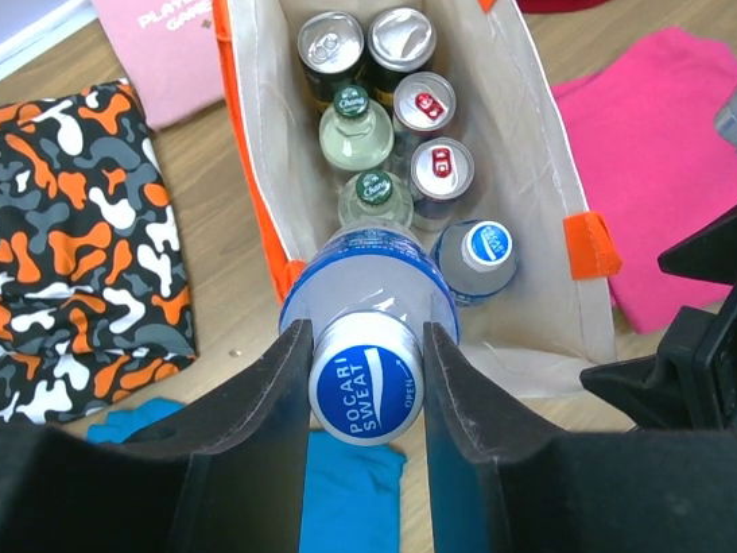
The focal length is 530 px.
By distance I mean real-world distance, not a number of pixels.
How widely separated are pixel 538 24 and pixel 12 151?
0.581 meters

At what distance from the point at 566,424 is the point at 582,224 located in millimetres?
297

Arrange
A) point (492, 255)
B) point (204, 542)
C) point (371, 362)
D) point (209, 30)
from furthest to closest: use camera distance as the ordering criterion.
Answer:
1. point (209, 30)
2. point (492, 255)
3. point (371, 362)
4. point (204, 542)

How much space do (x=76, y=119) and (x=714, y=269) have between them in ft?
1.910

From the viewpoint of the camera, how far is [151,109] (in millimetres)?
560

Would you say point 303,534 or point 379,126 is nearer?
point 379,126

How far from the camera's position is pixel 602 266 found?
0.289 metres

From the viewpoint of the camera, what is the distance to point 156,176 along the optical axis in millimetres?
551

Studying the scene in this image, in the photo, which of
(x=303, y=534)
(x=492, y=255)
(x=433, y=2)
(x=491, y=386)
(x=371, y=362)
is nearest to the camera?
(x=491, y=386)

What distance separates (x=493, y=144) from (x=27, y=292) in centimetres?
46.2

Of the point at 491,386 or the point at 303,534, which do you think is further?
the point at 303,534

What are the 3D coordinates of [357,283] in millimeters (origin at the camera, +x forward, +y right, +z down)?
(164, -3, 2)

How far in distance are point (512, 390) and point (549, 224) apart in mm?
113

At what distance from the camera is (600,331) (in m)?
0.296

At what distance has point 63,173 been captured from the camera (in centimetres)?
55.5

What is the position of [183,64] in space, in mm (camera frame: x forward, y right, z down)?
(565, -197, -227)

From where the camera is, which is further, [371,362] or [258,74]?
[258,74]

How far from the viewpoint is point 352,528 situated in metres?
0.506

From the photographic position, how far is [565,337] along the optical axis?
0.331 meters

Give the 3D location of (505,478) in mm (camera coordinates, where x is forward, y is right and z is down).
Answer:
(46, 12, 18)

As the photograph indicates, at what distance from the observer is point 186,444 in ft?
0.230

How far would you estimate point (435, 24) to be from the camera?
43.5 cm

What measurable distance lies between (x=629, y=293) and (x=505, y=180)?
0.623 feet
